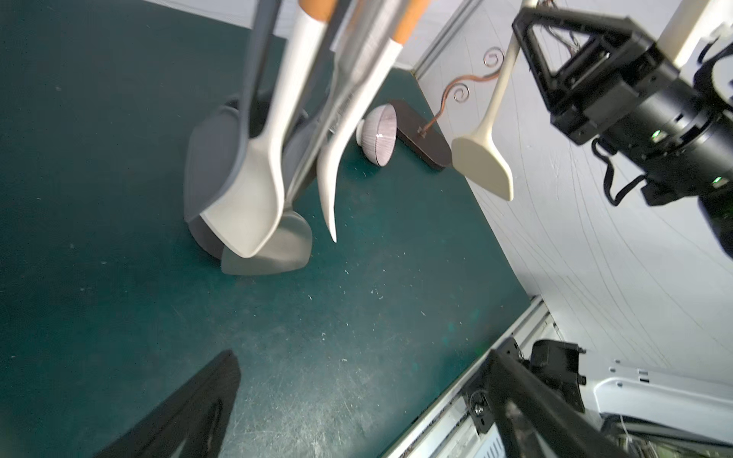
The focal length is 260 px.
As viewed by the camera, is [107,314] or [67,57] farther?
[67,57]

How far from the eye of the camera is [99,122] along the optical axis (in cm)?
30.9

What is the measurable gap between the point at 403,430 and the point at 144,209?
42.8cm

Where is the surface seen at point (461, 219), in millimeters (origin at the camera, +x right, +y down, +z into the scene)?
(241, -5, 622)

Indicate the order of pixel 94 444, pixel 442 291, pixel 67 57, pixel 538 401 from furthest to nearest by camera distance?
pixel 442 291
pixel 67 57
pixel 94 444
pixel 538 401

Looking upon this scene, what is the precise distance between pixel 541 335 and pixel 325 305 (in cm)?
54.5

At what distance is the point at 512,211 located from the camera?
0.676m

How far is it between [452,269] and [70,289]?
553 mm

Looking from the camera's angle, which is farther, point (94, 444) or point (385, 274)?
point (385, 274)

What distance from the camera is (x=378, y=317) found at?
15.95 inches

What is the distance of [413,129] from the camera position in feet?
2.071

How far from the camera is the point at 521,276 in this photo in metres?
0.691

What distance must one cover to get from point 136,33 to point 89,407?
0.450 metres

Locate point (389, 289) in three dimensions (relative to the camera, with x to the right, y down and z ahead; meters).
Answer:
(0.045, 0.108, 0.435)

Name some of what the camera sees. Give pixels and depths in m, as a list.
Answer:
- cream blade (481, 166): 0.295 m
- striped bowl (378, 134): 0.483 m

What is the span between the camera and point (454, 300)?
50.5 cm

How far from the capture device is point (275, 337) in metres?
0.320

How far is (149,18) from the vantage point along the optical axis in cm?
39.6
